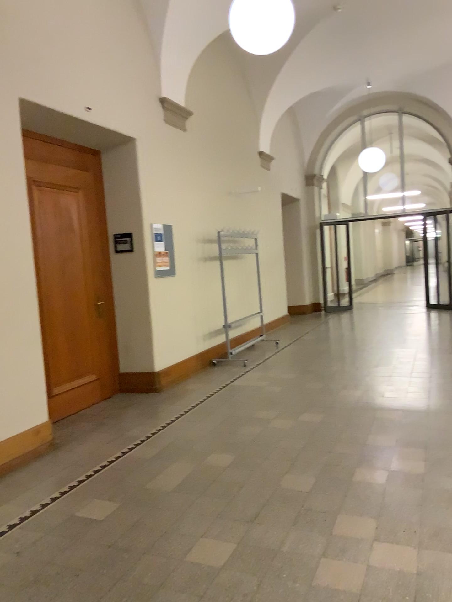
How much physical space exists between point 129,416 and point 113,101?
2968 millimetres

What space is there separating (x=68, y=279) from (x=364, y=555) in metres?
3.57

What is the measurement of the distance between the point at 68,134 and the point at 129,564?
3.76 m

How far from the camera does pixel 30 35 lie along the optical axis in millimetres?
3863

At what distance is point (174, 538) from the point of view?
2.44 meters

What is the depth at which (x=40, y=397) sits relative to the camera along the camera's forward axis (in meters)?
3.81

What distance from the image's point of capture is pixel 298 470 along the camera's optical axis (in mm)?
3104

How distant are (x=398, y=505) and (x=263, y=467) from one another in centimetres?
87

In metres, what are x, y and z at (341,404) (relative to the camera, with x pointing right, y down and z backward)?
(1.02, 0.96, -4.38)

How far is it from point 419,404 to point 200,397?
2029 mm

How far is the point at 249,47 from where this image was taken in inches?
151

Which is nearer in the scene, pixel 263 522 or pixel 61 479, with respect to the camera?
pixel 263 522

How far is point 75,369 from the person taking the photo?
15.7ft

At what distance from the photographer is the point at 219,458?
3.38 meters

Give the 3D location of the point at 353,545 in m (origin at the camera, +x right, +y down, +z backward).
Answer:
(0.58, 1.15, -2.28)

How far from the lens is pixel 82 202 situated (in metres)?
4.99

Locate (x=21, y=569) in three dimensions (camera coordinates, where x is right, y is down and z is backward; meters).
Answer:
(-0.93, 1.25, -2.27)

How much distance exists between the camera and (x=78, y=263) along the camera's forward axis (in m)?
4.91

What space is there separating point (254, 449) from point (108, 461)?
102 cm
